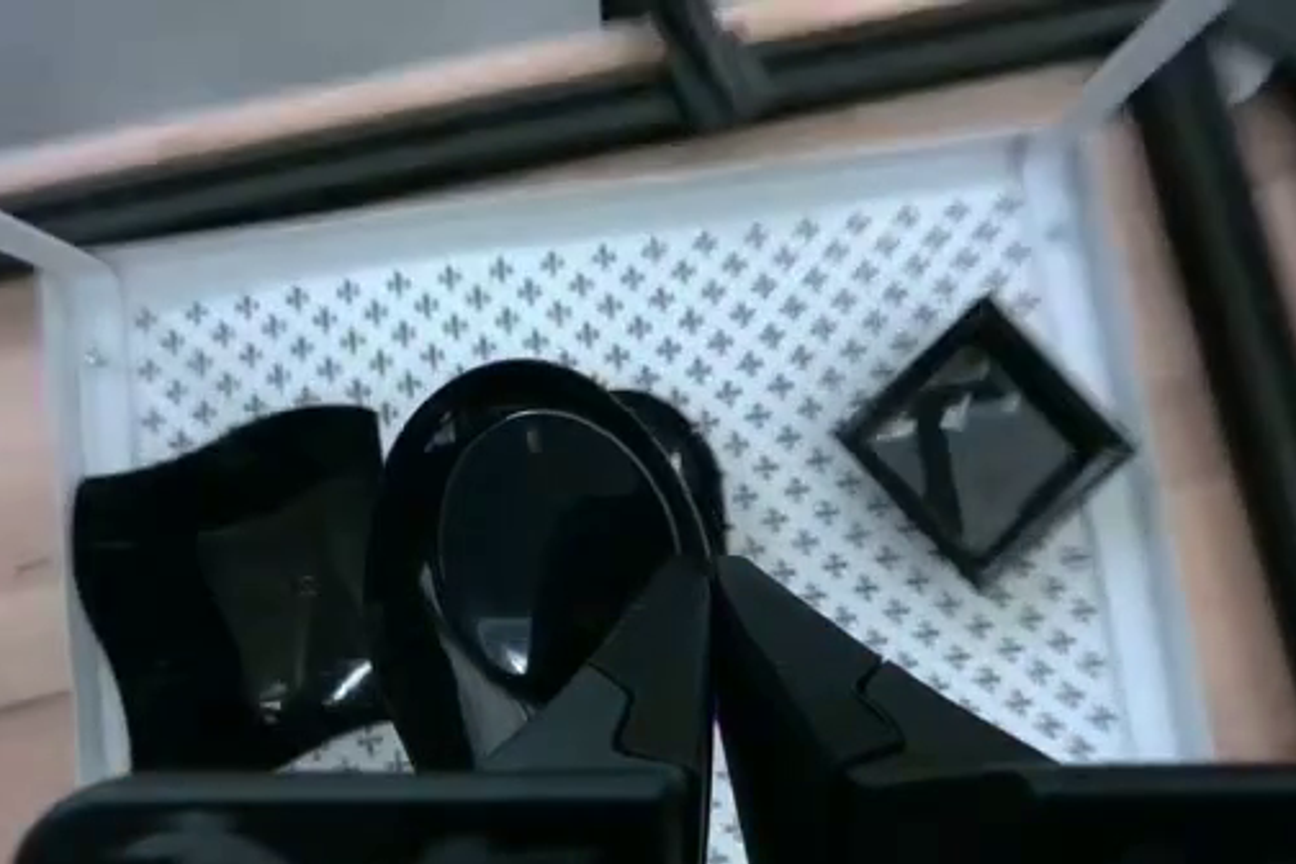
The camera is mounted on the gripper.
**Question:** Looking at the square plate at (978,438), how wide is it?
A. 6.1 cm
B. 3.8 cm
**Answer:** A.

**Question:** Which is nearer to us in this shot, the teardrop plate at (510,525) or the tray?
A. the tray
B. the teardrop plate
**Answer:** B.

